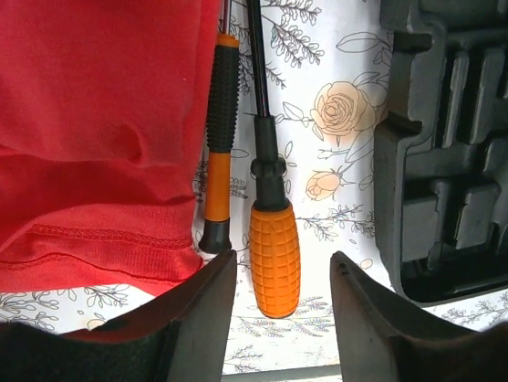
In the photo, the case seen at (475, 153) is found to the right of the gripper.
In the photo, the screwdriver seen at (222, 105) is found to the left of the gripper.
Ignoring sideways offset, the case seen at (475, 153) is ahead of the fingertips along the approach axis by 6.5 cm.
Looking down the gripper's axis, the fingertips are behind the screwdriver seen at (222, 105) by 4.6 cm.
